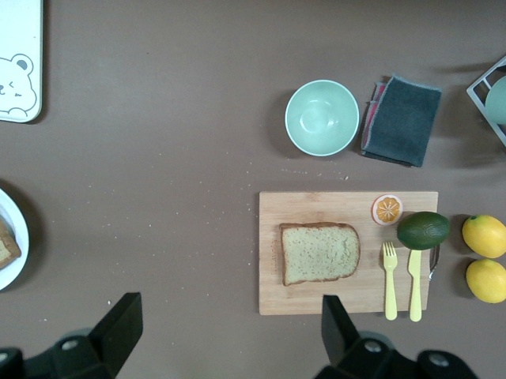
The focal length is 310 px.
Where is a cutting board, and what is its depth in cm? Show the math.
Position in the image: (360, 291)
Opposite edges: (348, 192), (348, 311)
Size in pixels = 311 - 192 = 119 px
True size ~ 23.3 cm
Distance from the camera = focal length * true size / size in pixels = 310 * 23.3 / 119 = 60.7 cm
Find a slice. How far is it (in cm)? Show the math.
Position in the image: (320, 250)
Opposite edges: (283, 255), (359, 250)
Size in pixels = sqrt((359 - 283)**2 + (255 - 250)**2) = 76 px
True size ~ 13.9 cm
Distance from the camera = focal length * true size / size in pixels = 310 * 13.9 / 76 = 56.7 cm
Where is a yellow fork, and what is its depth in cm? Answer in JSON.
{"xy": [389, 250], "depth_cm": 56.3}
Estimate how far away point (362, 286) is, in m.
0.581
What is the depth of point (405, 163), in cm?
55.7
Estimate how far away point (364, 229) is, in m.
0.562
